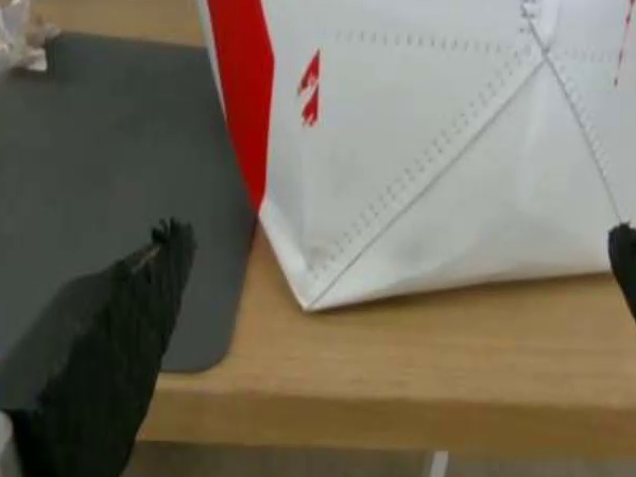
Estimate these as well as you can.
1. How far is the spot at pixel (x=351, y=402) from me, looking through this camera? In inches, please. Round it.
8 inches
2. Depth check: which is nearer the camera, the spot at pixel (x=478, y=294) or the spot at pixel (x=320, y=2)?
The spot at pixel (x=320, y=2)
3. which one is more distant the spot at pixel (x=634, y=155) or the spot at pixel (x=123, y=26)
The spot at pixel (x=123, y=26)
4. distance from camera to the spot at pixel (x=530, y=262)? In inches, please. Round it.
10 inches
5. From the camera, how far is the spot at pixel (x=542, y=254)? In inches, please. Round it.
10 inches
